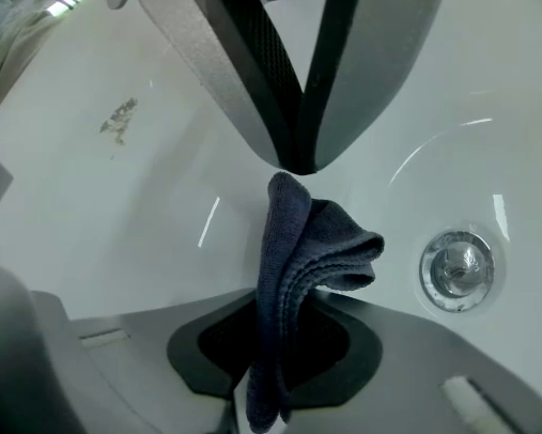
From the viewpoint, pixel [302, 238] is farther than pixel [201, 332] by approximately 43 mm.
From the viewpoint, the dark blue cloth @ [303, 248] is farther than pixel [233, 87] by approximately 51 mm.
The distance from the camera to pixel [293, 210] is 91 mm.
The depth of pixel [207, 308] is 73 mm.
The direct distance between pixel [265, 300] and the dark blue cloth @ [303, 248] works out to 36 mm.
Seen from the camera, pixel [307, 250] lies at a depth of 90 mm.
